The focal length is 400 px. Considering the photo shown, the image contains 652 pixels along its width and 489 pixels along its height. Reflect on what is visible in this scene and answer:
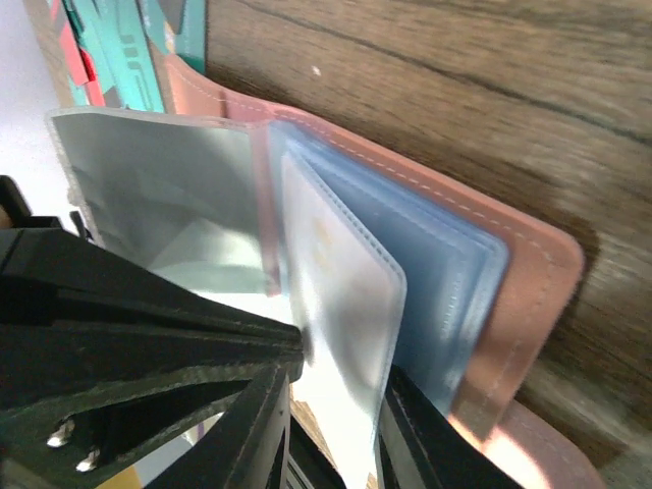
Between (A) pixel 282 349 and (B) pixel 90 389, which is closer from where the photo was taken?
(B) pixel 90 389

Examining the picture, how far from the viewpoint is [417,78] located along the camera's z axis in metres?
0.07

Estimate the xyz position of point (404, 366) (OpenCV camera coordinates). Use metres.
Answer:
(0.019, 0.028, 0.091)

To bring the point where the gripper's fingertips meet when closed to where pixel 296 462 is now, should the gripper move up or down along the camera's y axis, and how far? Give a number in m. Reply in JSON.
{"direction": "down", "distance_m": 0.089}

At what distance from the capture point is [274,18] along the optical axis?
0.10m

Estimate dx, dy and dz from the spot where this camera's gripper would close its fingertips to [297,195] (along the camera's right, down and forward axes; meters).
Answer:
(-0.008, -0.047, 0.007)

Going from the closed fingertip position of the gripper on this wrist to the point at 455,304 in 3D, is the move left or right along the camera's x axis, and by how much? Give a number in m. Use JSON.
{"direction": "right", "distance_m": 0.023}

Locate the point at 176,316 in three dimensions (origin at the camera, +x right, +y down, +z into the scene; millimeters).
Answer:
(-39, 19, 105)

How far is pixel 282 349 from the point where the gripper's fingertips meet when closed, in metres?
0.02

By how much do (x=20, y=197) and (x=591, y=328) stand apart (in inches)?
6.16

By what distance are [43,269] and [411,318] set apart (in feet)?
0.29

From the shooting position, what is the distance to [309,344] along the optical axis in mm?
127

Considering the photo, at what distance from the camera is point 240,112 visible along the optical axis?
0.379 ft

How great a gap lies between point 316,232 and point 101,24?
19.9cm

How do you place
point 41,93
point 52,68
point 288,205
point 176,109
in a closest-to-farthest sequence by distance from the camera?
point 288,205
point 176,109
point 52,68
point 41,93

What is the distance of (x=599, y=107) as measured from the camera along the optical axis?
0.171ft

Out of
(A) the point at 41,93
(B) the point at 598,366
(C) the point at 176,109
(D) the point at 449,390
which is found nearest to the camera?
(B) the point at 598,366

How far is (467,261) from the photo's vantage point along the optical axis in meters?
0.07

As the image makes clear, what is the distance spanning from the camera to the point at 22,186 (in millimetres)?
548

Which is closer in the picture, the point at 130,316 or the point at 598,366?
the point at 598,366

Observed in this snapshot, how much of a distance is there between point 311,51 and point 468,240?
5.7 centimetres

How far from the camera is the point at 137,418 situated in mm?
120

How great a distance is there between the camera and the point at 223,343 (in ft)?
0.35

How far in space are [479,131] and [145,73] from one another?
17.5cm

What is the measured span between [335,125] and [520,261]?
5.1 cm

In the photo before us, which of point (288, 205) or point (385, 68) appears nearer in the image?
point (385, 68)

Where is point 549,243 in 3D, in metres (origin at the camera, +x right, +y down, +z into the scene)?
(0.035, 0.000, 0.062)
